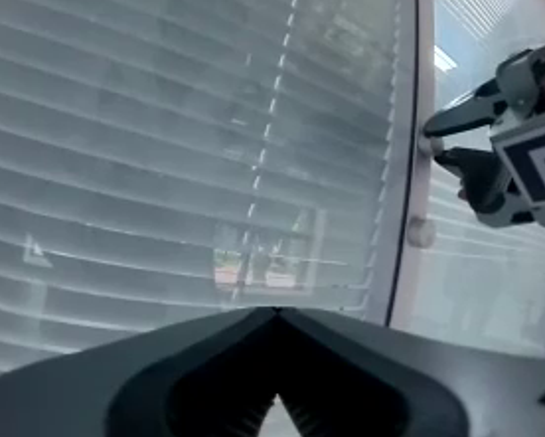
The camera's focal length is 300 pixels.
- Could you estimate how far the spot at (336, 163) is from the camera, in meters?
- The range from the camera to the spot at (336, 163) is 0.279 m.
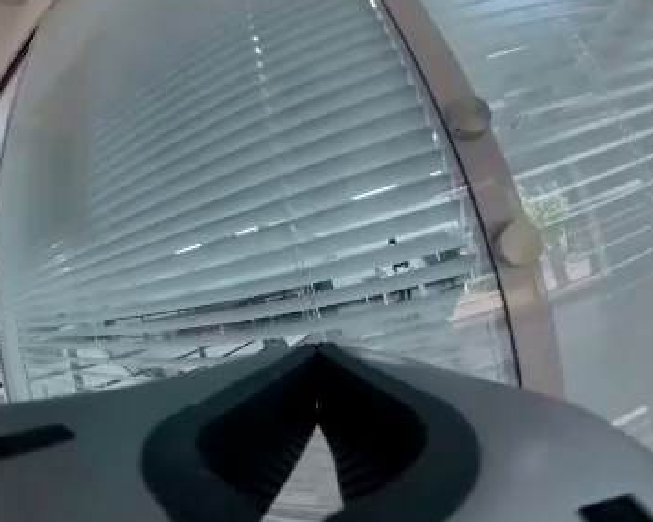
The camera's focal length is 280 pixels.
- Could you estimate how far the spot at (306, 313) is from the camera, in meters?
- The range from the camera to the spot at (306, 313) is 0.259 m.
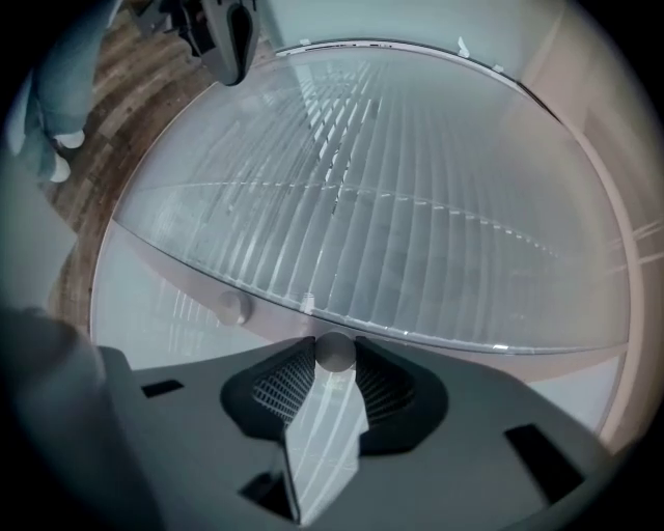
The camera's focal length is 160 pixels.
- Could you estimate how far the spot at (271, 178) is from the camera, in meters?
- The range from the camera to the spot at (271, 178) is 0.215 m.
